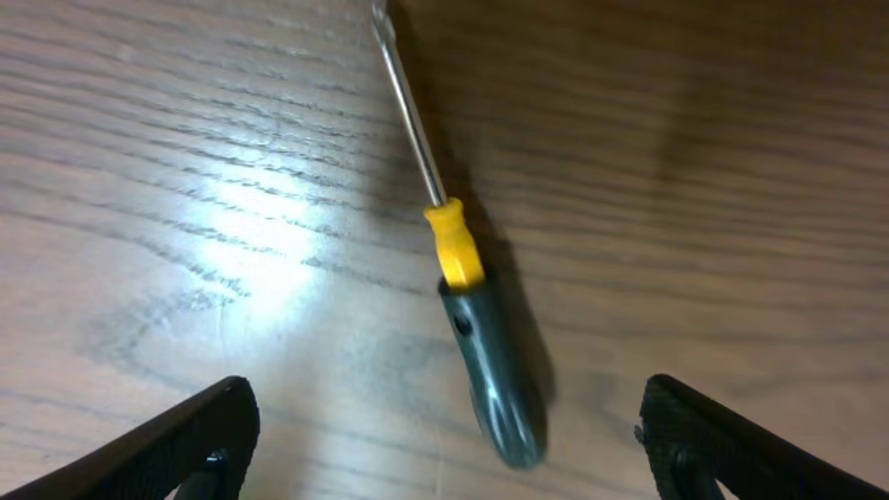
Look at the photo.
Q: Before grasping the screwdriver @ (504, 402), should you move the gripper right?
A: yes
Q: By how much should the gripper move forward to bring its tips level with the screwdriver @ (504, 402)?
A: about 3.6 centimetres
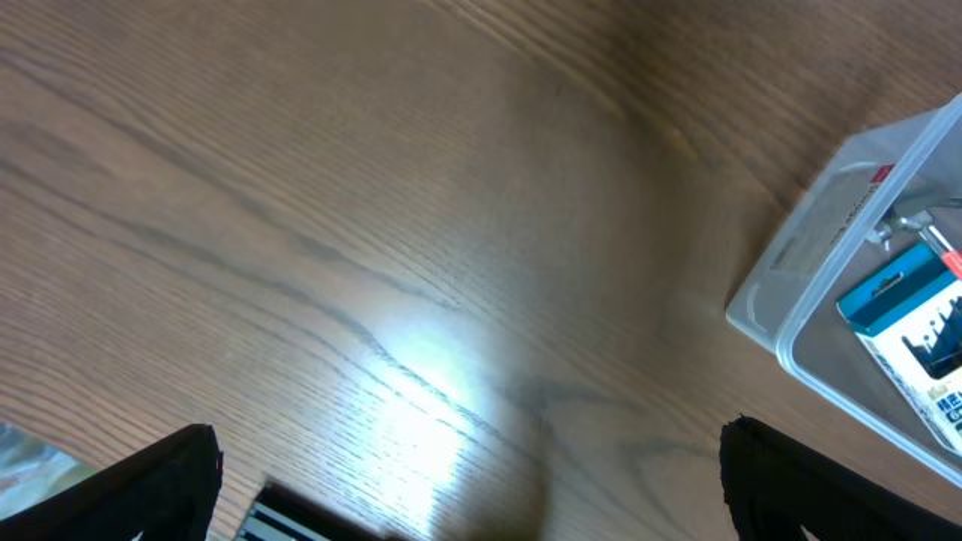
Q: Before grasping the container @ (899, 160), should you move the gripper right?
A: yes
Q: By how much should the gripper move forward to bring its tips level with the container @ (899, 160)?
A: about 19.4 centimetres
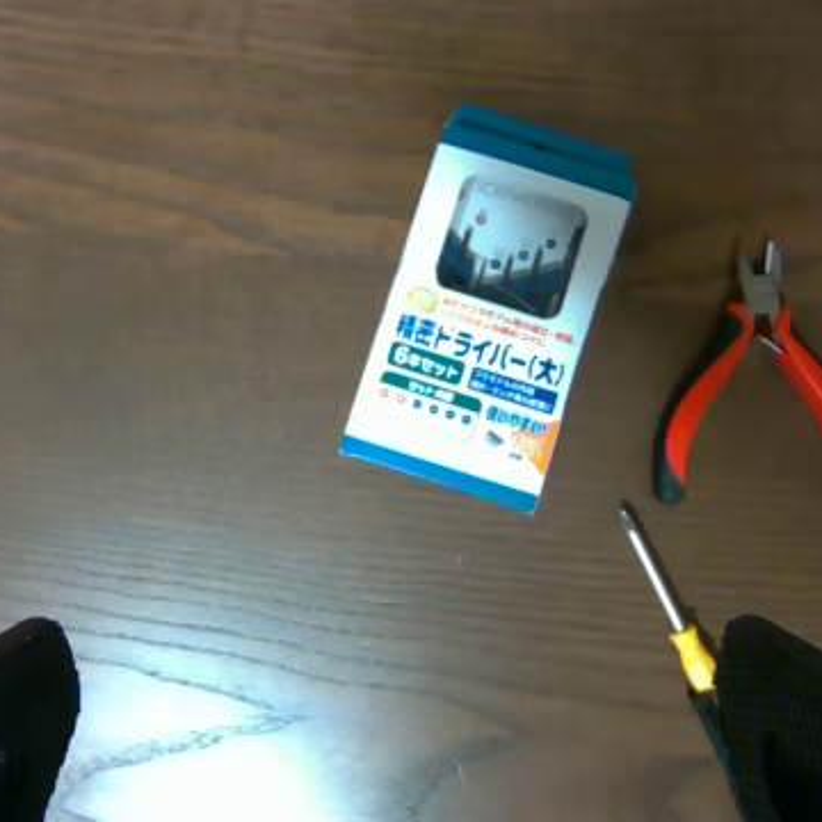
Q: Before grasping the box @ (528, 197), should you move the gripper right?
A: yes
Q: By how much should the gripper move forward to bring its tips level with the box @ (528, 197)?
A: about 21.2 centimetres
